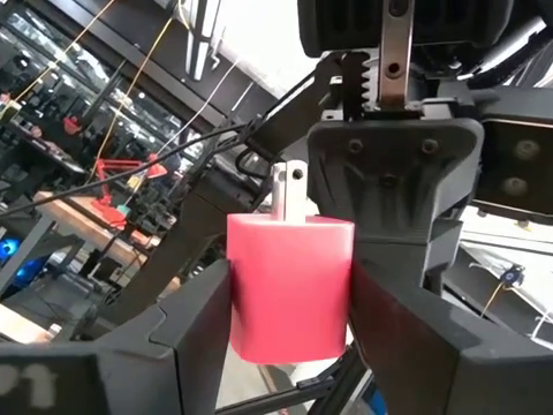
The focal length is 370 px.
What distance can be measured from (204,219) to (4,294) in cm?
196.7

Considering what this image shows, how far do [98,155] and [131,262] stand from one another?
2.475 metres

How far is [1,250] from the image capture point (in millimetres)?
2139

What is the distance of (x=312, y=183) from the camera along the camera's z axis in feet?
0.460

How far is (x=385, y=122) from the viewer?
0.132 metres

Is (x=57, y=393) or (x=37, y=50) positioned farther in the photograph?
(x=37, y=50)

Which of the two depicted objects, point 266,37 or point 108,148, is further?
point 108,148

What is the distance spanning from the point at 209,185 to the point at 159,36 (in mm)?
4302

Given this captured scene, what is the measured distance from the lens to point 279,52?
3.572 meters

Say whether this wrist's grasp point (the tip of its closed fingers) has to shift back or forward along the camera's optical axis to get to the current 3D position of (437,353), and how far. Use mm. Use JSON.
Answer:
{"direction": "back", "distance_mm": 44}

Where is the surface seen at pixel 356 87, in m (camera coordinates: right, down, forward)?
(0.030, -0.046, 0.143)

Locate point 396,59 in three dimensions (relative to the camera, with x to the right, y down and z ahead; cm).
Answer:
(4.1, -5.0, 12.8)

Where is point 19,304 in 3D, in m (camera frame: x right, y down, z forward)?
(-1.353, 0.512, 1.882)

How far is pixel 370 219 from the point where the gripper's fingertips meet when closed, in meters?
0.035

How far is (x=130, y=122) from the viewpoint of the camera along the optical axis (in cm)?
403.7

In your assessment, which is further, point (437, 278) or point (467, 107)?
point (437, 278)

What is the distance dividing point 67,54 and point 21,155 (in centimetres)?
124.5

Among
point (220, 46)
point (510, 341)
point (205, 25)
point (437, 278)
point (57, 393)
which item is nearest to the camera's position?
point (57, 393)

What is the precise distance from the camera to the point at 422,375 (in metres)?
0.071

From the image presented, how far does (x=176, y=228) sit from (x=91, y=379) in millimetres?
444

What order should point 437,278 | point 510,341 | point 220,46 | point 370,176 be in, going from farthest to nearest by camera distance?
point 220,46 → point 437,278 → point 370,176 → point 510,341

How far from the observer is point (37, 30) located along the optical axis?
13.243 ft

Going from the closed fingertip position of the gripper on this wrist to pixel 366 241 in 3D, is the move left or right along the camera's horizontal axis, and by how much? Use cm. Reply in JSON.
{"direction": "right", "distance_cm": 2.3}

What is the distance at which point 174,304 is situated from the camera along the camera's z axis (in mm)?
74

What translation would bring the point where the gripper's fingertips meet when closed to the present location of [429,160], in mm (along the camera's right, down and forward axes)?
(48, -36, 23)

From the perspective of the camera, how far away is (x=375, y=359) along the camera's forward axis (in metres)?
0.091

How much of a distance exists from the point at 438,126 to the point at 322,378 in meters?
0.571
